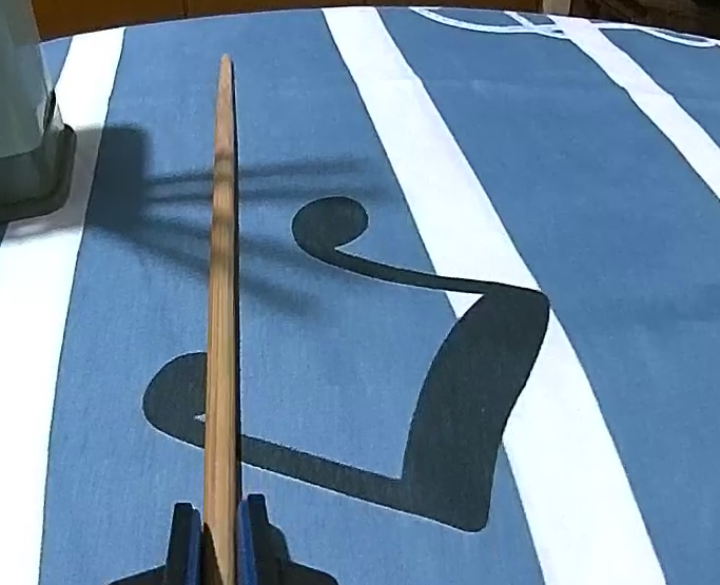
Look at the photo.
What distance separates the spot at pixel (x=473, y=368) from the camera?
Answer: roughly 0.160 m
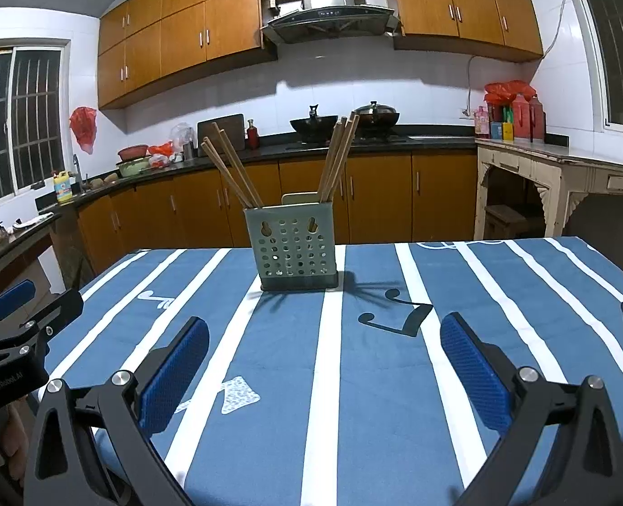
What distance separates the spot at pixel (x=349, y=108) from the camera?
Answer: roughly 1.843 m
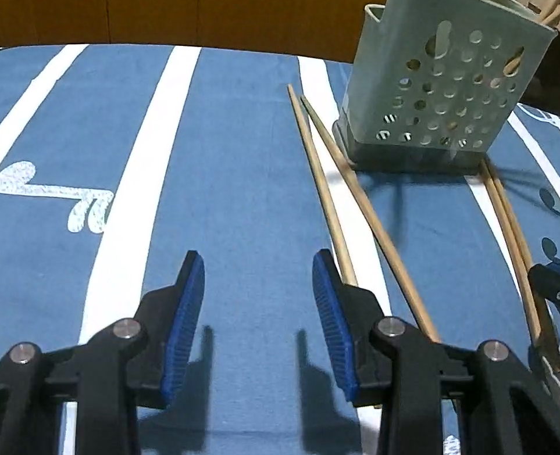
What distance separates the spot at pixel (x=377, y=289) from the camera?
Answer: roughly 0.194 m
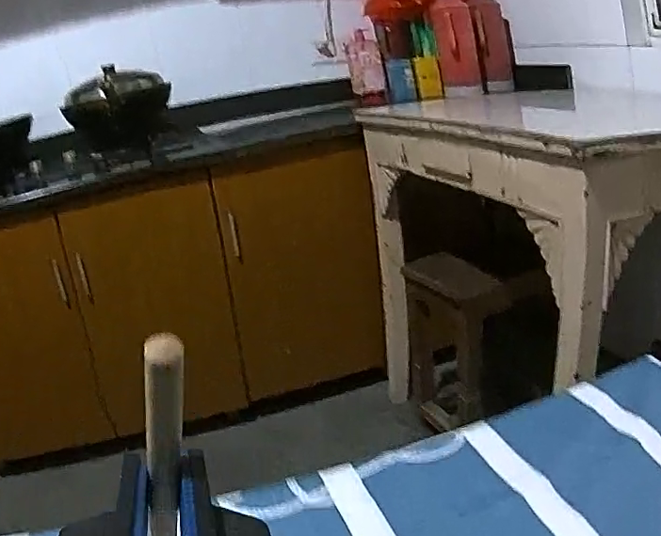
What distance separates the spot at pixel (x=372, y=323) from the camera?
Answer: roughly 1.646 m
